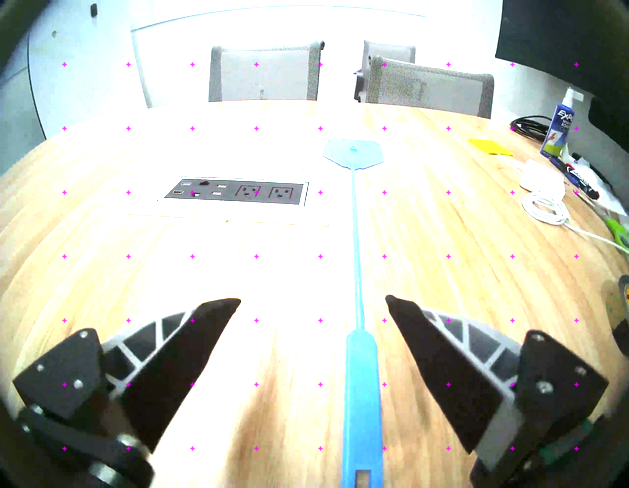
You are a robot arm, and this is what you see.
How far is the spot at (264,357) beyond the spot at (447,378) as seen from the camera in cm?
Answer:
8.7
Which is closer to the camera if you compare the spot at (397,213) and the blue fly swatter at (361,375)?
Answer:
blue fly swatter at (361,375)
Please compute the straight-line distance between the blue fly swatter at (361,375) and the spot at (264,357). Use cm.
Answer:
6.4
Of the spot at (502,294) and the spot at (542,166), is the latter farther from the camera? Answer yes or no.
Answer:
Yes
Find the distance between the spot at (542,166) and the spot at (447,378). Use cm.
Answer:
49.5
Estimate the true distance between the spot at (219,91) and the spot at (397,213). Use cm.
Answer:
96.7
